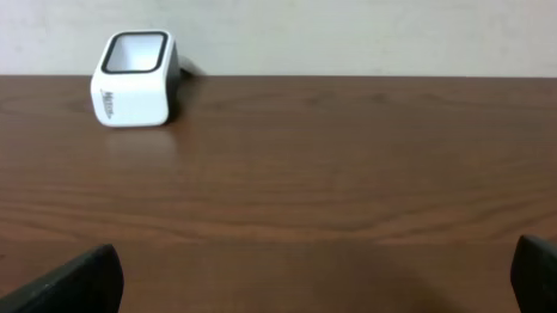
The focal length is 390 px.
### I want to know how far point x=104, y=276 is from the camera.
0.091 meters

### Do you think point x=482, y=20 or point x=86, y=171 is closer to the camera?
point x=86, y=171

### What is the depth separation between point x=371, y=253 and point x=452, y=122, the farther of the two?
0.161 meters

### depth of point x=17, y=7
0.583 meters

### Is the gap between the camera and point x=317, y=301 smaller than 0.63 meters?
yes

